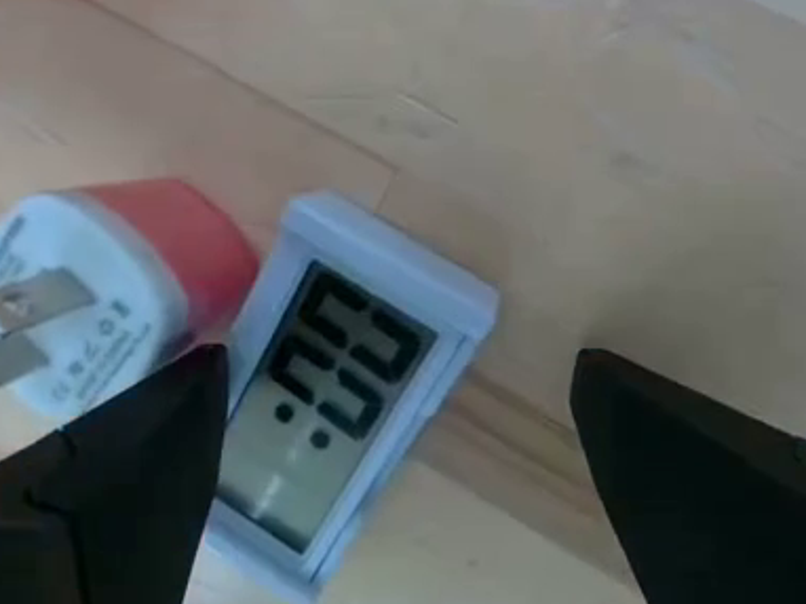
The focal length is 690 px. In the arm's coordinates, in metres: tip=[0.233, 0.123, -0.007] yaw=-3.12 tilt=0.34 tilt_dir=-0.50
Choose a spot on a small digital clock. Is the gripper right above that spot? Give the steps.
Small digital clock: pixel (338, 412)
Going straight down, the gripper lands at: (405, 376)
Offset right in the image ≈ -0.009 m
Offset up in the image ≈ -0.006 m
Image right, in the arm's axes = (cos(yaw), sin(yaw)) = (cos(-3.12), sin(-3.12)) = (-1.000, -0.022)
Image up, in the arm's axes = (-sin(yaw), cos(yaw)) = (0.022, -1.000)
Move = offset right × image right + offset up × image up = -0.009 × (-1.000, -0.022) + (-0.006) × (0.022, -1.000) = (0.009, 0.006) m
Target = tip + move = (0.233, 0.123) + (0.009, 0.006) = (0.242, 0.129) m
Length of the move = √(0.009² + 0.006²) = 0.011 m
Lined up (within 0.02 m)? 0.011 < 0.02, so yes
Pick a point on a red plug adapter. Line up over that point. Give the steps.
Red plug adapter: pixel (87, 298)
Going straight down, the gripper lands at: (405, 376)
Offset right in the image ≈ -0.038 m
Offset up in the image ≈ 0.017 m
Image right, in the arm's axes = (cos(yaw), sin(yaw)) = (cos(-3.12), sin(-3.12)) = (-1.000, -0.022)
Image up, in the arm's axes = (-sin(yaw), cos(yaw)) = (0.022, -1.000)
Move = offset right × image right + offset up × image up = -0.038 × (-1.000, -0.022) + 0.017 × (0.022, -1.000) = (0.038, -0.016) m
Target = tip + move = (0.233, 0.123) + (0.038, -0.016) = (0.271, 0.107) m
Length of the move = √(0.038² + (-0.016)²) = 0.041 m
Lined up before moving (within 0.02 m)? 0.041 ≥ 0.02, so no
